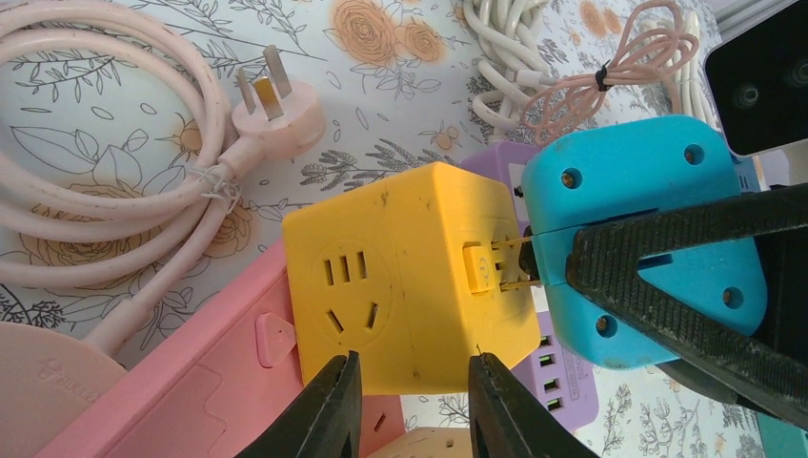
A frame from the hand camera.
Query: In which horizontal direction in the image must the purple power strip at 554,372 be moved to line up with the gripper?
Result: left
Query: Would the plug at 278,126 be too far for the gripper if its fingertips can move just 22 centimetres? Return a boolean.
Result: false
Query: Relative to the plug at 278,126, is the purple power strip at 554,372 up or down in the image?
Result: down
